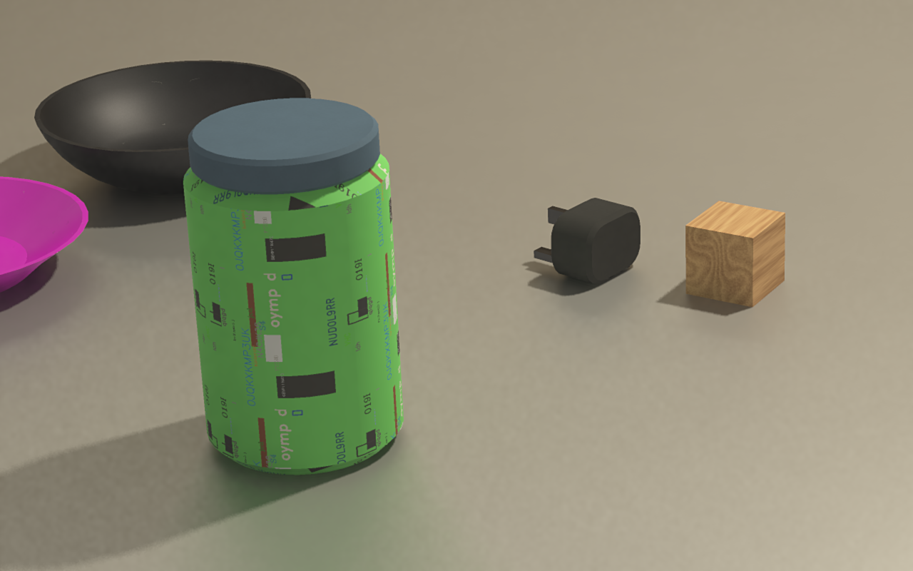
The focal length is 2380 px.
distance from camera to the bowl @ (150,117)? Approx. 140.0 cm.
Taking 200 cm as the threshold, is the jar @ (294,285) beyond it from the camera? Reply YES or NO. NO.
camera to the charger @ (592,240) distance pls Approx. 116.9 cm.
